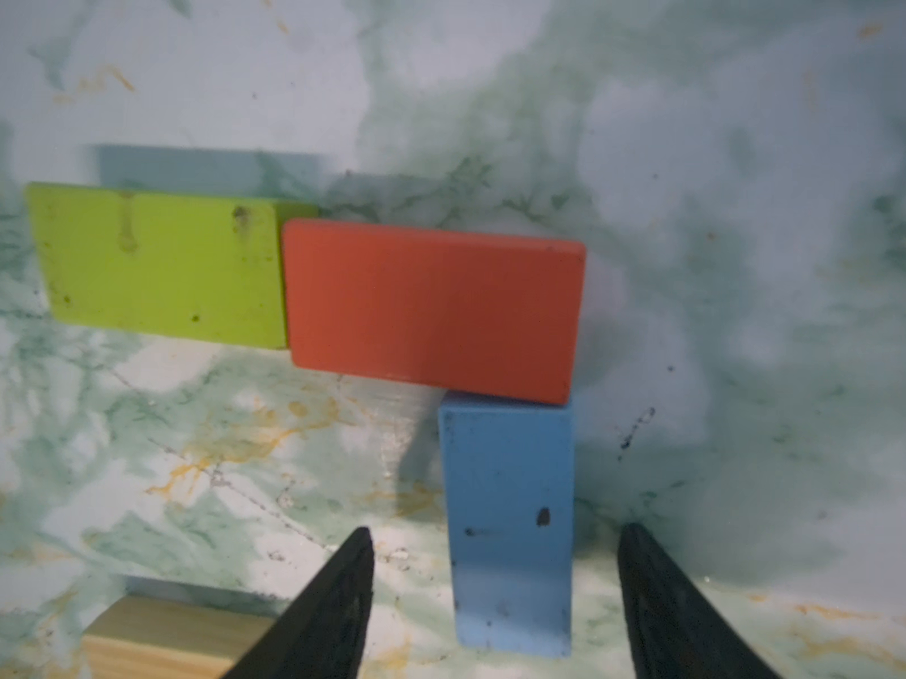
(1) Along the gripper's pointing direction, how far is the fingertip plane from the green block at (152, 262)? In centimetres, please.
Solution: Close to 1.6 cm.
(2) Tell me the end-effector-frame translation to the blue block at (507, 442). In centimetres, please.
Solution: The move is 0.3 cm right, 3.3 cm up and 0.1 cm back.
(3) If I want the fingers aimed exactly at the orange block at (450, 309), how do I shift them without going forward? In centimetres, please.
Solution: I'd say 0.8 cm left and 5.9 cm up.
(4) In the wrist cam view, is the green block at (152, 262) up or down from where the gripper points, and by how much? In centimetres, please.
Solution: Jog 6.4 cm up.
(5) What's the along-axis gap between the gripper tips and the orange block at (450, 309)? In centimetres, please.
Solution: 0.5 cm in the pointing direction.
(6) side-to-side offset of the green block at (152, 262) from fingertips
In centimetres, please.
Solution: About 7.4 cm left.
